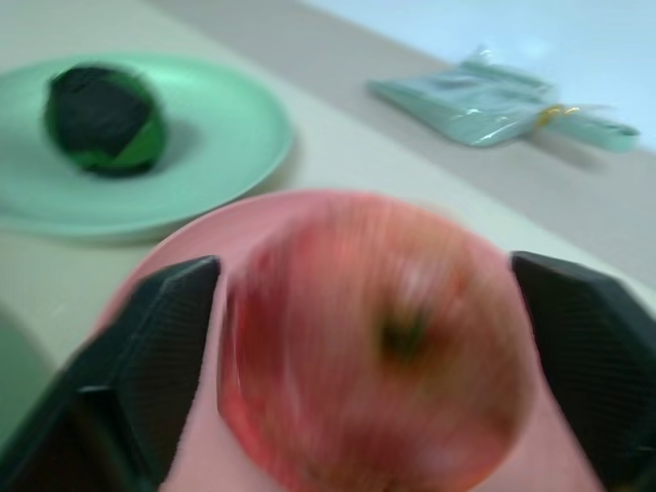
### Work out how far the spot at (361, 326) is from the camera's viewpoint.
8.5 cm.

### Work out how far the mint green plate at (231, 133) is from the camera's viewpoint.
27.7 cm.

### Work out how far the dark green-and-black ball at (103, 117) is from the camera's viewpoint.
20.5 cm.

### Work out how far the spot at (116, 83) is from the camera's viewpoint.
21.5 cm.

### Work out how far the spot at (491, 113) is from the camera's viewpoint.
32.7 cm.

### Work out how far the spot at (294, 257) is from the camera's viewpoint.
9.2 cm.

